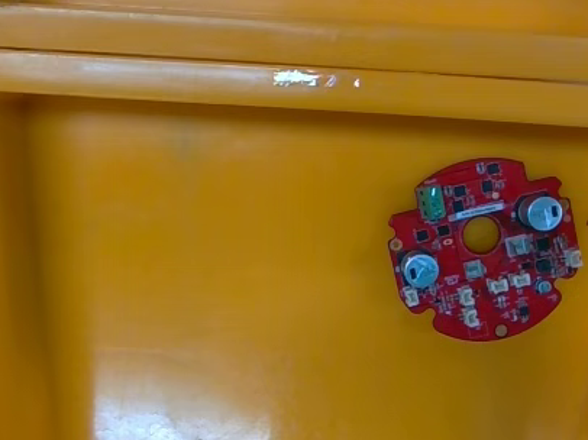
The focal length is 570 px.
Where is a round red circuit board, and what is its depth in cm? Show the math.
Position in the image: (483, 248)
Edge pixels: (395, 270), (575, 229)
Apparent size = sqrt((575 - 395)**2 + (270 - 229)**2) = 185 px
Physical size ~ 9.0 cm
Distance = focal length * physical size / apparent size = 570 * 9.0 / 185 = 27.7 cm
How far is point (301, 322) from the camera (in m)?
0.302
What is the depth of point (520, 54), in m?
0.201
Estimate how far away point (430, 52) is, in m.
0.202
